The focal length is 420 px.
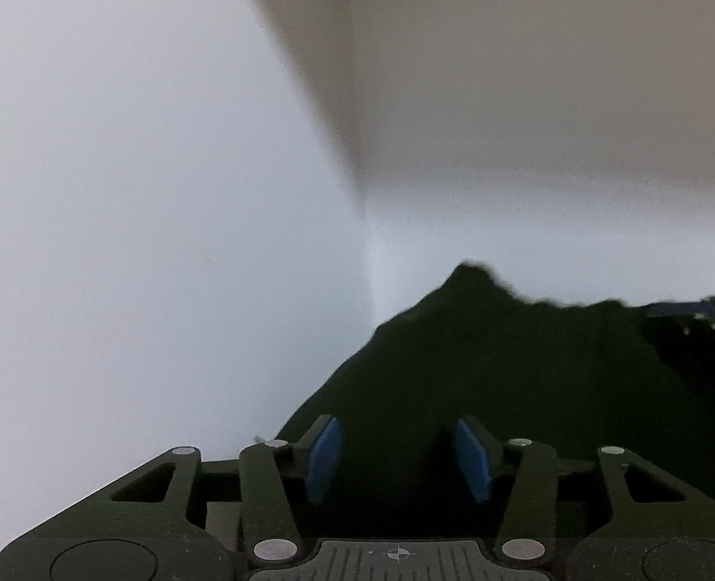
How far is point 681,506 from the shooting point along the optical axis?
5.5 cm

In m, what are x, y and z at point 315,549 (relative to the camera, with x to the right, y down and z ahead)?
(-0.008, 0.042, 0.061)

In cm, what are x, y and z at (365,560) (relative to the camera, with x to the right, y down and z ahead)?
(0.0, 4.2, 5.7)

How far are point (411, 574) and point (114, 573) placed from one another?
49 millimetres

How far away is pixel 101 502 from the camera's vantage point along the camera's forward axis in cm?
6.8

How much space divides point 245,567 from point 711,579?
76 millimetres

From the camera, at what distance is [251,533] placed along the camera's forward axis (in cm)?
6.5

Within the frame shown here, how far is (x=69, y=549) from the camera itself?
0.169 ft

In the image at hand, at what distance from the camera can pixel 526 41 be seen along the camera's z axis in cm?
23.2

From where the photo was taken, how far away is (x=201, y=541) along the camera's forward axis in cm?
6.1

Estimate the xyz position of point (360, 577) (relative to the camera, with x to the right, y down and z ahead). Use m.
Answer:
(0.000, 0.042, 0.053)

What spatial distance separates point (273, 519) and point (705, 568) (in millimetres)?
76

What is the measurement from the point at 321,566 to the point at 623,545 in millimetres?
50

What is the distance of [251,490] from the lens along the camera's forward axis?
0.256 ft

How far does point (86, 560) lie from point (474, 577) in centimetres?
6.5

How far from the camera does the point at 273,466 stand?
0.289 feet

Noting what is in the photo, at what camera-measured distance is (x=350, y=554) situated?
58mm
